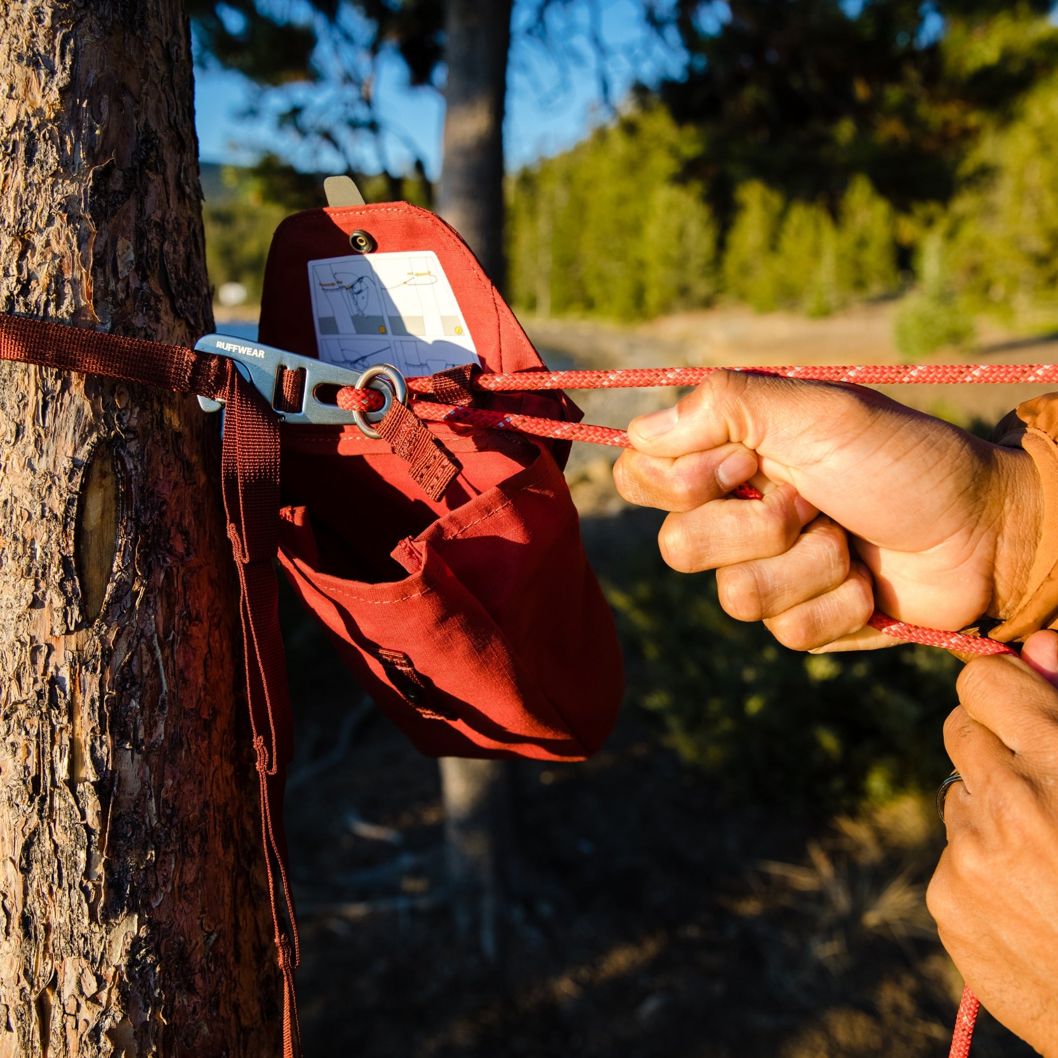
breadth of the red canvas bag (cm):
10.8
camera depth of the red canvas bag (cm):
35.3
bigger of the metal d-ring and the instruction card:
instruction card
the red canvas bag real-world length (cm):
21.7
